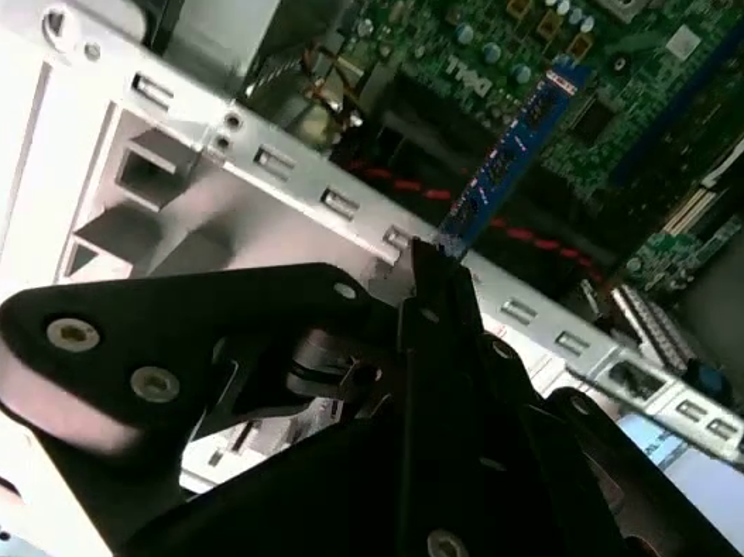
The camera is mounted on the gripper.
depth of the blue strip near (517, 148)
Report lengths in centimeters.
Looks like 14.6 centimeters.

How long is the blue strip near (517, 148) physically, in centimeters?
That's around 5.8 centimeters.

